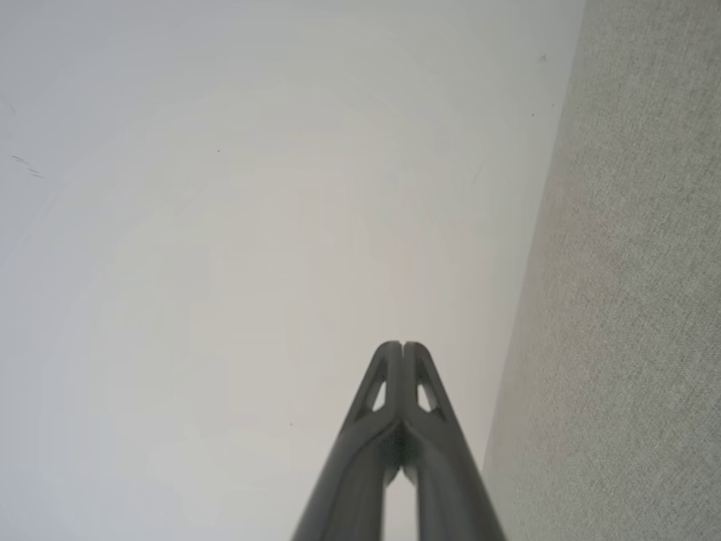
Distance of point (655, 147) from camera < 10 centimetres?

no

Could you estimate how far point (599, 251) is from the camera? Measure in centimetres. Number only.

24.1

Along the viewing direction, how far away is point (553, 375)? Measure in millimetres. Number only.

306

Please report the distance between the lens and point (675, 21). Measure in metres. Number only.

0.178

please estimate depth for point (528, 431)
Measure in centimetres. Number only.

36.1

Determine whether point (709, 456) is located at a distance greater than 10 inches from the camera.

no

